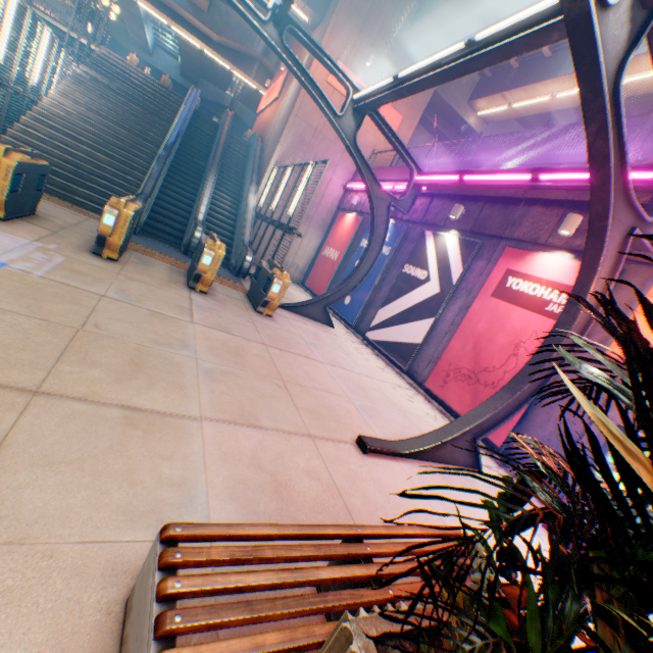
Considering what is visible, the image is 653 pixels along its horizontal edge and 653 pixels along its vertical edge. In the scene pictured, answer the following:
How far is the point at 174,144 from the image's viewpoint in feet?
46.1

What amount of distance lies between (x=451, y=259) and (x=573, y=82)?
12.2 m

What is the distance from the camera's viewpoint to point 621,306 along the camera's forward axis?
6227mm

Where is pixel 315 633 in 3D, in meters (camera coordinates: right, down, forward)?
(-0.05, 1.54, 1.64)

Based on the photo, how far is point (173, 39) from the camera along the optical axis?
34.8m

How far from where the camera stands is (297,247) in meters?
18.4

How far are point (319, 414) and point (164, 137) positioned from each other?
15877 millimetres

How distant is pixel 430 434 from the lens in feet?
18.1

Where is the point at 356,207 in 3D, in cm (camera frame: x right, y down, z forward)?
(151, -596, 1638)

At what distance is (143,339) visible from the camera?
482cm

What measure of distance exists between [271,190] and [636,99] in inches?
726

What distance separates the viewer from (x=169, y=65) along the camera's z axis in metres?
40.9

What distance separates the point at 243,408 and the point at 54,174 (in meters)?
12.1

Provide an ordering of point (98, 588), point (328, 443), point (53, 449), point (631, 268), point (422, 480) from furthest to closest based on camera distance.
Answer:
point (631, 268), point (422, 480), point (328, 443), point (53, 449), point (98, 588)

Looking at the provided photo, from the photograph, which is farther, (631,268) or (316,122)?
(316,122)

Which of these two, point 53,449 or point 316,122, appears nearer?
point 53,449

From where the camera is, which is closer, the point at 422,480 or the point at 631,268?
the point at 422,480

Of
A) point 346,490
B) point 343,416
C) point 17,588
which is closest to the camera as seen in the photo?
point 17,588

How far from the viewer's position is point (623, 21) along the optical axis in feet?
12.2

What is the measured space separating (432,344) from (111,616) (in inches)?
358

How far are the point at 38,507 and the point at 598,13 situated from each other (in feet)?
22.5

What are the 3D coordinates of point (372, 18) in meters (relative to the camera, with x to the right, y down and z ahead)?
(2.21, -14.65, 15.55)

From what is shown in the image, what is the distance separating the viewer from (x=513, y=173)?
316 inches
